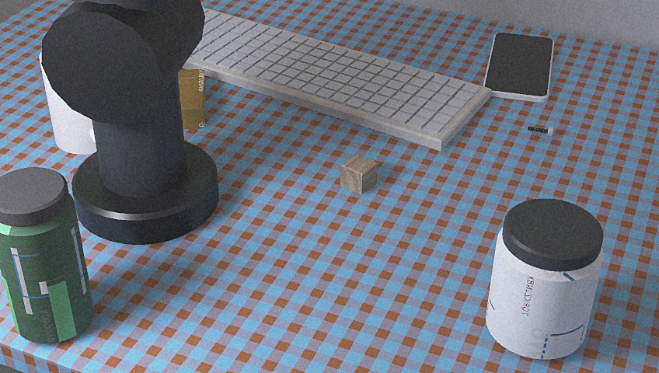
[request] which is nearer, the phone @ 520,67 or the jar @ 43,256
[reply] the jar
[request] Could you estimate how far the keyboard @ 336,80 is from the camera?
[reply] 105.0 cm
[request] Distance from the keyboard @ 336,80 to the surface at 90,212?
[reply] 34.5 cm
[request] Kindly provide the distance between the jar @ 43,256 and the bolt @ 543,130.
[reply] 54.5 cm
